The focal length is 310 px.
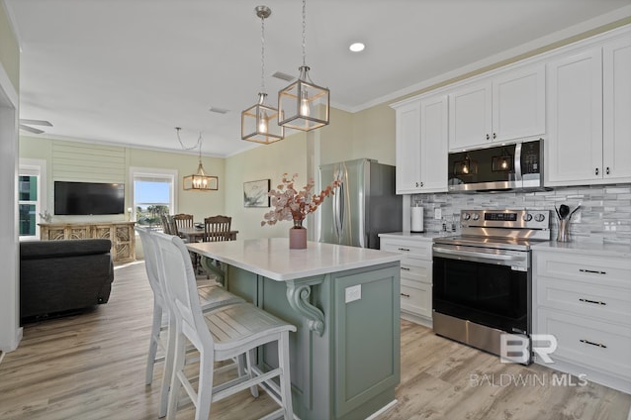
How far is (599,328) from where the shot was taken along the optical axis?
2.12m

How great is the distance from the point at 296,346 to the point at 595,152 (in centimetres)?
259

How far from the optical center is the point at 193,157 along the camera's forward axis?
8.14 meters

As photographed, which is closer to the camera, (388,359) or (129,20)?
(388,359)

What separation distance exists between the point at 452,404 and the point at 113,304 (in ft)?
12.7

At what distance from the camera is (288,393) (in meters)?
1.62

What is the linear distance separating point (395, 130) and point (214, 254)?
3025 mm

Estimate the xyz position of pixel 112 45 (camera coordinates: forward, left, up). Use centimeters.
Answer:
(295, 190, 154)

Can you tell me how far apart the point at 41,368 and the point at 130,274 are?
3435 millimetres

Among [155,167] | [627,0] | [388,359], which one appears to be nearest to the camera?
[388,359]

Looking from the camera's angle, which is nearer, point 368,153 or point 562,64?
point 562,64

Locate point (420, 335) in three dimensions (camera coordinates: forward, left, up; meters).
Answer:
(2.97, -1.00, -1.18)

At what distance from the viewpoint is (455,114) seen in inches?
126

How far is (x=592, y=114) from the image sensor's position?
238 centimetres

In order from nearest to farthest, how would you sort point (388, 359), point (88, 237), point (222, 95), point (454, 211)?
point (388, 359)
point (454, 211)
point (222, 95)
point (88, 237)

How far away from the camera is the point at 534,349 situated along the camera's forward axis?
2.40m

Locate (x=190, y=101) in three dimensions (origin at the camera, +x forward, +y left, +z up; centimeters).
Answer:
(450, 179, 155)

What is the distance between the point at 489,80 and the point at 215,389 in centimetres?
329

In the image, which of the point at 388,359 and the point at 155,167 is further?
the point at 155,167

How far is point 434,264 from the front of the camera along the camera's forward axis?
2.96 meters

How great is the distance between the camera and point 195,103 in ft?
15.0

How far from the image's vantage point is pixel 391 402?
1.92 m

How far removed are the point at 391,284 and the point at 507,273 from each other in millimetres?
1174
